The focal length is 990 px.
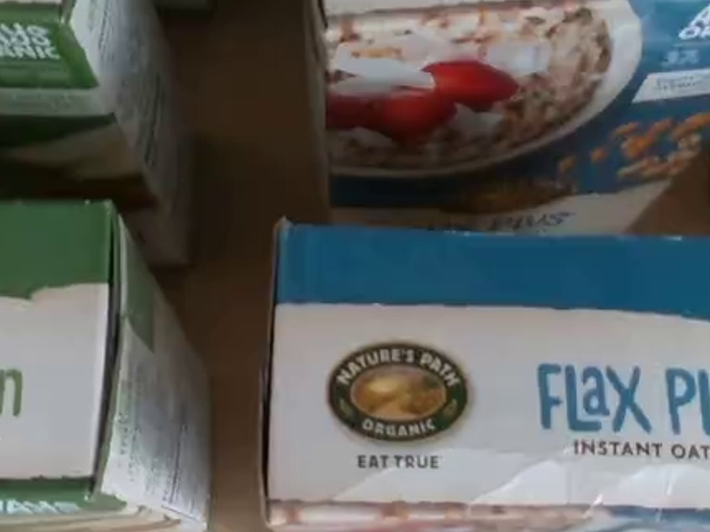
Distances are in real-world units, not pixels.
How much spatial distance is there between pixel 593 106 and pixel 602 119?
0.01m

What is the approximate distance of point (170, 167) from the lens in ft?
1.19

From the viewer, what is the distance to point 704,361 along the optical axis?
20.9 centimetres

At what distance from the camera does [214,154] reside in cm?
43.3

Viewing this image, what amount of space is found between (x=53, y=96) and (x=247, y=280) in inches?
6.48

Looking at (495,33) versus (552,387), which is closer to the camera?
(552,387)

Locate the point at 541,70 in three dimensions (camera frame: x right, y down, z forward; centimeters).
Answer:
(4.8, -5.1, 26.1)

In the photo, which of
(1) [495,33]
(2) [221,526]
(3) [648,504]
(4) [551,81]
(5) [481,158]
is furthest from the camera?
(2) [221,526]

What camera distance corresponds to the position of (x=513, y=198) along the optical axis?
347mm

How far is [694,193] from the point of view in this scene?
17.39 inches

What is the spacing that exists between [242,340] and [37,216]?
20.1 centimetres

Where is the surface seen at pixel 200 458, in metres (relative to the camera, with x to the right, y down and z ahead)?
(-0.056, 0.070, 0.359)

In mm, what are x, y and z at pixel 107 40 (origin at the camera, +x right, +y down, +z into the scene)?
(-66, -60, 267)

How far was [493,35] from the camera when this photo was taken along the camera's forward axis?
0.796 ft

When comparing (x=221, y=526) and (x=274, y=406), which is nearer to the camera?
(x=274, y=406)

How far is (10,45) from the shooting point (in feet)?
0.80

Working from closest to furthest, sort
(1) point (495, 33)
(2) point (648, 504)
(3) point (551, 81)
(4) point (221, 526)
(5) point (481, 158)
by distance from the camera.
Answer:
(2) point (648, 504)
(1) point (495, 33)
(3) point (551, 81)
(5) point (481, 158)
(4) point (221, 526)

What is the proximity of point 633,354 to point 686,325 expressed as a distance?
0.53 inches

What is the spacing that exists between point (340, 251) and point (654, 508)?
0.276 feet

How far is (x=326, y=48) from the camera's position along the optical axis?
24.0 centimetres

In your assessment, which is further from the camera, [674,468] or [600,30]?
[600,30]

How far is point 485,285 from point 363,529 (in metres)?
0.06

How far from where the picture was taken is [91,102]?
0.885 feet
